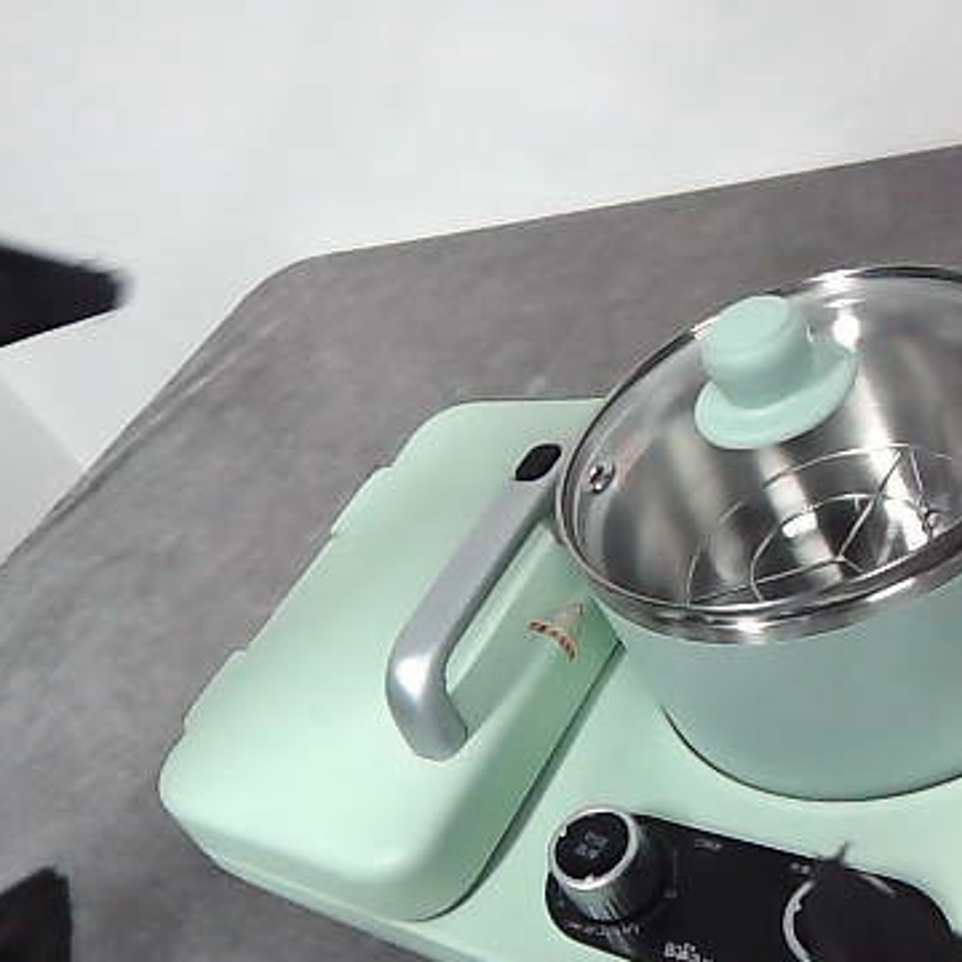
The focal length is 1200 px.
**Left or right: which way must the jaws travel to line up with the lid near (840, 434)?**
right

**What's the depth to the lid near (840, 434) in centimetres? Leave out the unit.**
36.1

